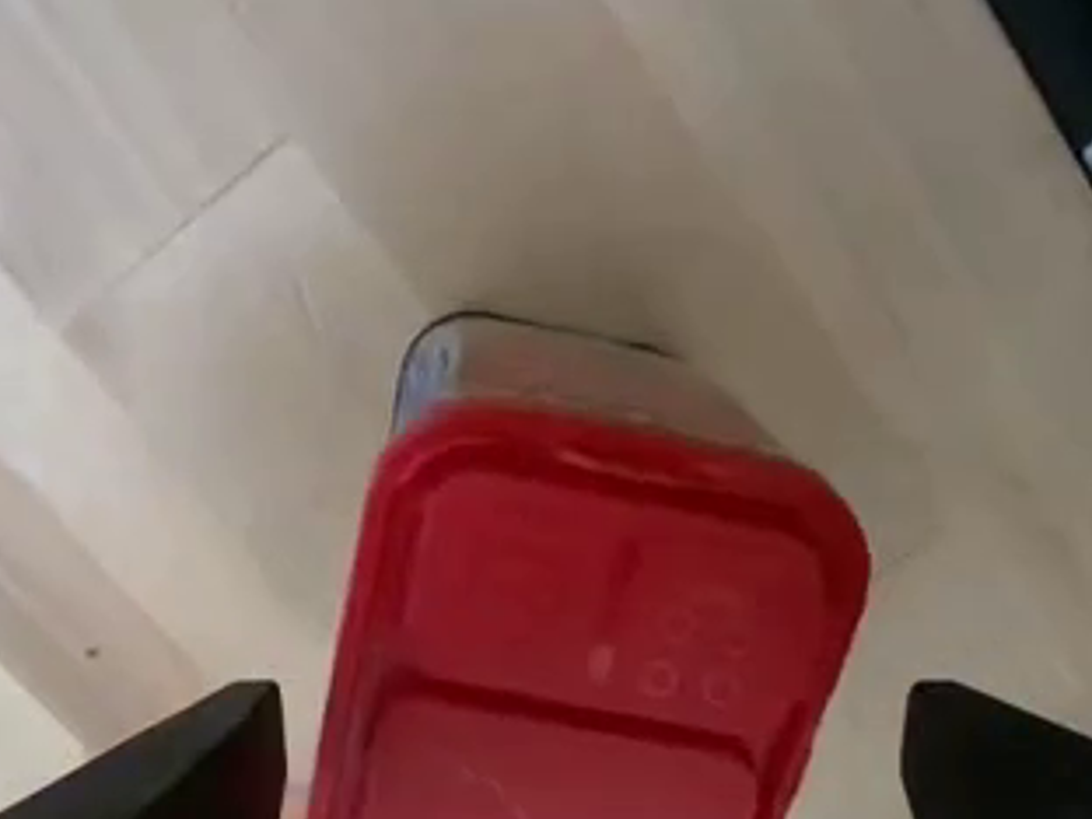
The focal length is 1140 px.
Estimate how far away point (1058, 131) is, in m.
0.167
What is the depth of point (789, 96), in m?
0.165
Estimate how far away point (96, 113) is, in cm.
16.4
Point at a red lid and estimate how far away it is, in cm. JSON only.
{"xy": [610, 572], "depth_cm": 10.2}
